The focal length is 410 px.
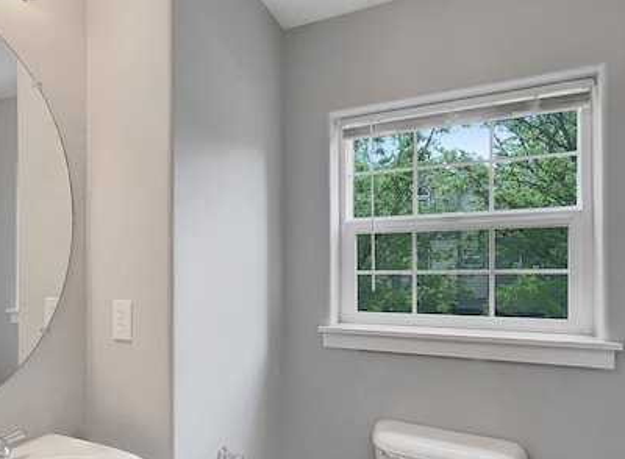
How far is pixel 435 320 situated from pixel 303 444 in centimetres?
75

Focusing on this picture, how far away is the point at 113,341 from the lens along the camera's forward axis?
1.16m

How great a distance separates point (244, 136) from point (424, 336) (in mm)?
980

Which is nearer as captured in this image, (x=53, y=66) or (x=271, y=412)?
(x=53, y=66)

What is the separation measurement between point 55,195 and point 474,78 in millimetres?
1446

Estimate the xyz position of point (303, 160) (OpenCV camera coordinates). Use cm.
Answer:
(-4, -28, 180)

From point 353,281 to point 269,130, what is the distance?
2.36 ft

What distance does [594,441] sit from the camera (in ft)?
4.21

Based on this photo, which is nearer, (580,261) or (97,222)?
(97,222)

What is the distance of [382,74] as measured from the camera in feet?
5.61

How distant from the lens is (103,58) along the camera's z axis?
130cm

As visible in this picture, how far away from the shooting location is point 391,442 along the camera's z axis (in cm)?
136

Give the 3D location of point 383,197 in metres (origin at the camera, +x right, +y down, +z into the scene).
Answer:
(0.29, -0.12, 1.78)

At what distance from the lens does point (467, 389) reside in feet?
4.73

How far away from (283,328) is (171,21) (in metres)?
1.17

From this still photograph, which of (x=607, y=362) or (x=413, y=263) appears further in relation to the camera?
(x=413, y=263)

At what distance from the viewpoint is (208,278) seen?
1.27 metres

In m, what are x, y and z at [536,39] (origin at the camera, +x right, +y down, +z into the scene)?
(0.75, -0.62, 1.52)

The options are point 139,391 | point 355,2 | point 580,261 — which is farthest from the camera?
point 355,2

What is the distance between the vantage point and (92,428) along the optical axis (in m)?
1.16

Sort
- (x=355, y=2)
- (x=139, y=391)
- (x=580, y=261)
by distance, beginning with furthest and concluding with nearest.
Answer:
(x=355, y=2) → (x=580, y=261) → (x=139, y=391)

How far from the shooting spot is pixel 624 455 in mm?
1251

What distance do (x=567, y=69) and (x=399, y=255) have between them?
0.82m
